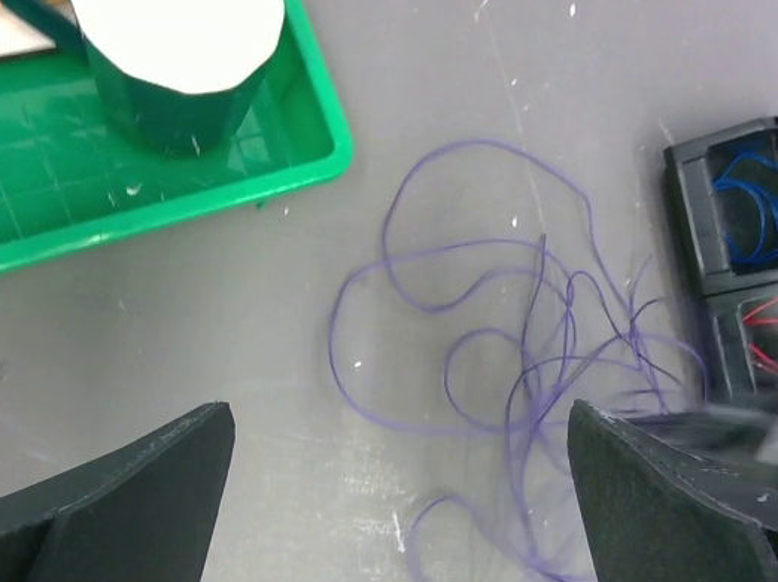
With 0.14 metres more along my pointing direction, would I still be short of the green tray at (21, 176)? Yes
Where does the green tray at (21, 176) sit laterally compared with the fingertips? About 0.203 metres left.
